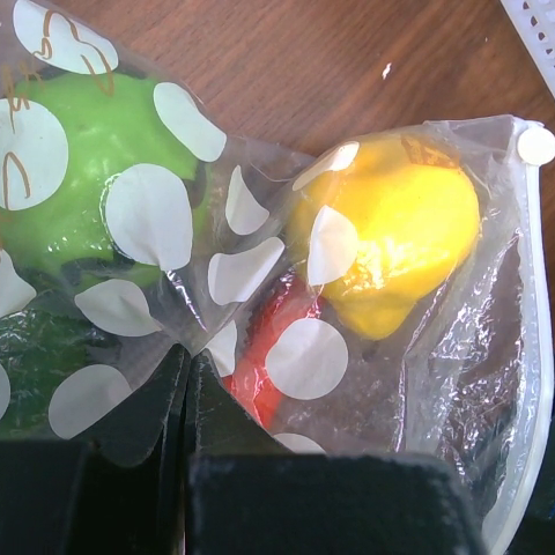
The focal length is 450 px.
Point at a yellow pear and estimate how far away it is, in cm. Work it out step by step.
Position in the image: (402, 190)
Opposite edges: (320, 158), (443, 282)
Span in the image = √((443 − 320)² + (282 − 158)²) = 175 px
True span ≈ 6.5 cm
Distance from the camera = focal length × true span ÷ span in the image = 450 × 6.5 ÷ 175 = 16.7 cm
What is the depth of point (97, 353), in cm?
12.9
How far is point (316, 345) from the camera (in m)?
0.157
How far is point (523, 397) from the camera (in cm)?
15.5
